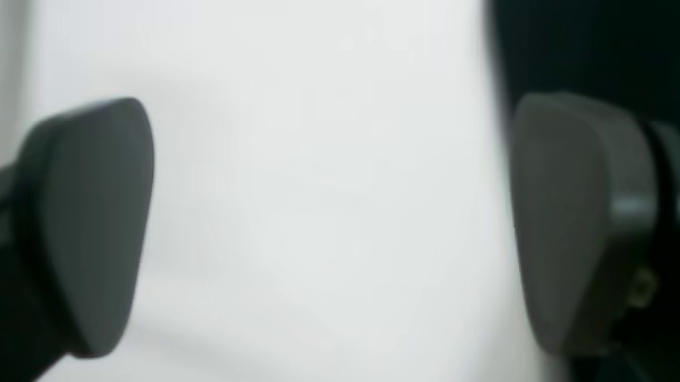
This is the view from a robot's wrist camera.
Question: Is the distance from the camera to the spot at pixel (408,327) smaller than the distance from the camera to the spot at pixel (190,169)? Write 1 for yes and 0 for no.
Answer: 1

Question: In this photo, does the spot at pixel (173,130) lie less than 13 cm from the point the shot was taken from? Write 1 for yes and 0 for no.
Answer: 0

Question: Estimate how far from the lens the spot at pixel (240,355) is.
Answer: 29.0 cm

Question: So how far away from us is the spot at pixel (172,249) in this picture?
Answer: 31.0 cm

